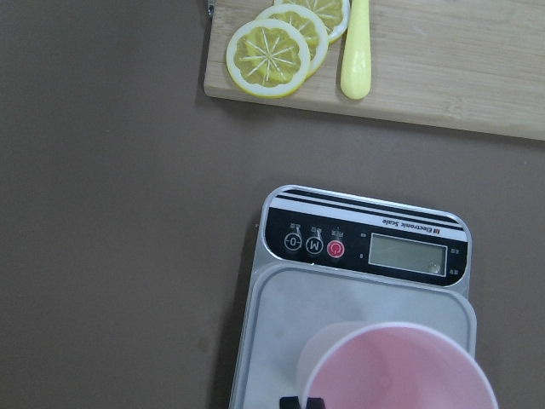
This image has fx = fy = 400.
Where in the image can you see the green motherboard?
no green motherboard in this image
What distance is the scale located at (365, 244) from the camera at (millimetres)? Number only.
267
